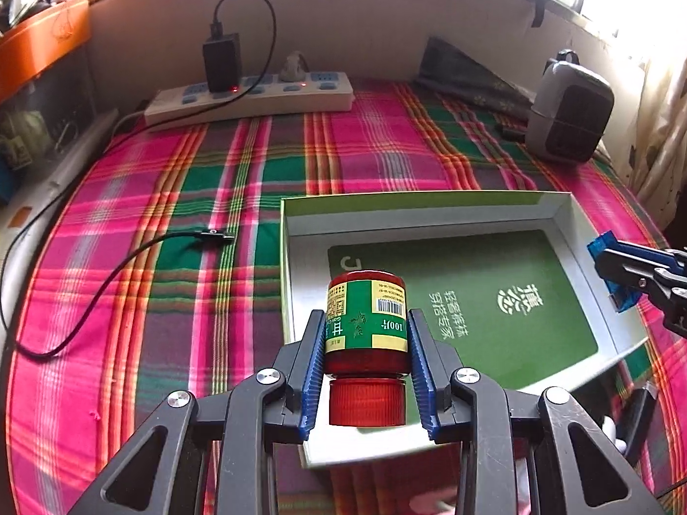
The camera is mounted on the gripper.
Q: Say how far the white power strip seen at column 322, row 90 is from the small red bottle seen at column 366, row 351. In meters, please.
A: 0.306 meters or so.
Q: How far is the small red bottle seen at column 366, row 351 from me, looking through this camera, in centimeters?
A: Its depth is about 9.1 centimeters.
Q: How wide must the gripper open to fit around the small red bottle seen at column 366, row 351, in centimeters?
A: I'd put it at 2.8 centimeters.
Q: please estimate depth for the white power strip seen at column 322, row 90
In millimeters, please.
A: Roughly 311 millimeters.
